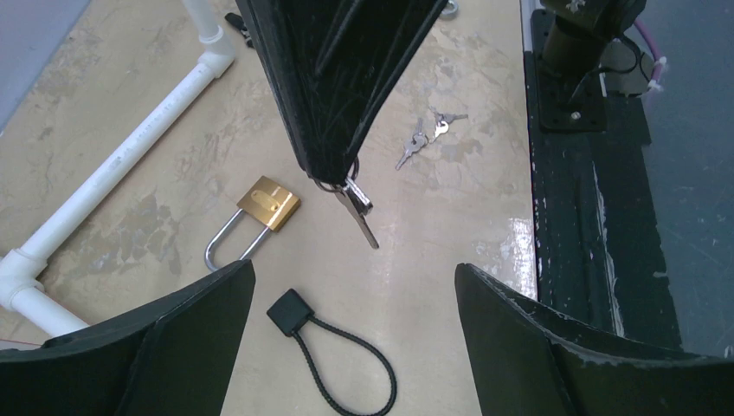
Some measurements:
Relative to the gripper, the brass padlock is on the left.
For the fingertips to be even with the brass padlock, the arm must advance 20cm.
